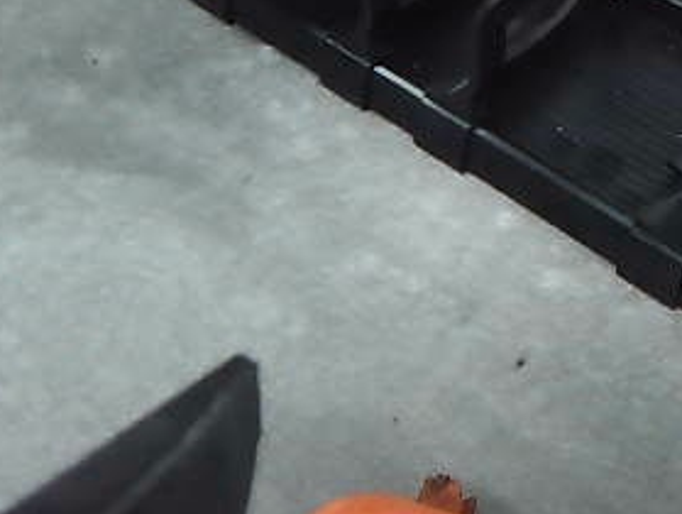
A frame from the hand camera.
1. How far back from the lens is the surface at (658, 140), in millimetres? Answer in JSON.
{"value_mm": 395}
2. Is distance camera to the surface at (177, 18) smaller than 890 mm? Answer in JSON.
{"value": true}
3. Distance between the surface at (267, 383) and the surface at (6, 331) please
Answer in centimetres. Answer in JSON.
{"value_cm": 8.8}
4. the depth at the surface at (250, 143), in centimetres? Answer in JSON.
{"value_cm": 42.1}
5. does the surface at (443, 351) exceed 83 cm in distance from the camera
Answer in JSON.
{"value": false}
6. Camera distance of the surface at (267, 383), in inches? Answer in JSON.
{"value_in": 14.3}
